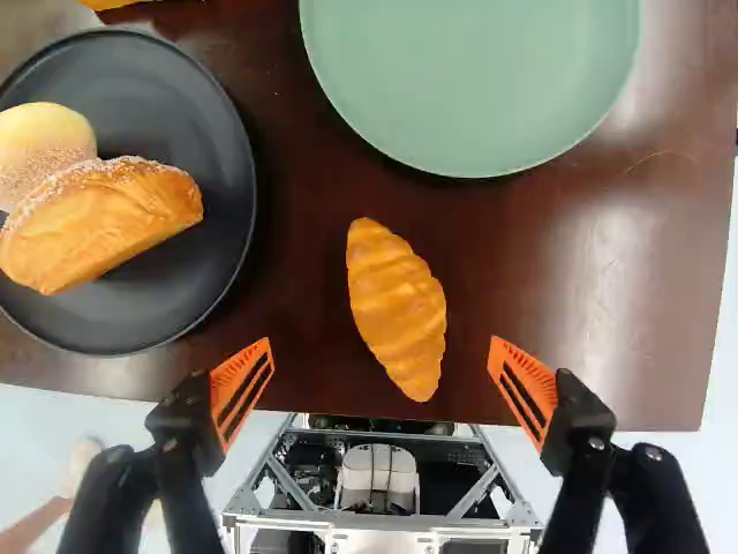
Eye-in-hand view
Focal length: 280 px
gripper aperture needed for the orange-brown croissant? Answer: 67 millimetres.
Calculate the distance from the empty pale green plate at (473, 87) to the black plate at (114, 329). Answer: 353 millimetres.
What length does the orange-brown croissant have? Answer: 122 millimetres.
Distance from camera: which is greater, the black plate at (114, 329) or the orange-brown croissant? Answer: The black plate.
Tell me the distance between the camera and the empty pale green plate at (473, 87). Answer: 213 millimetres.
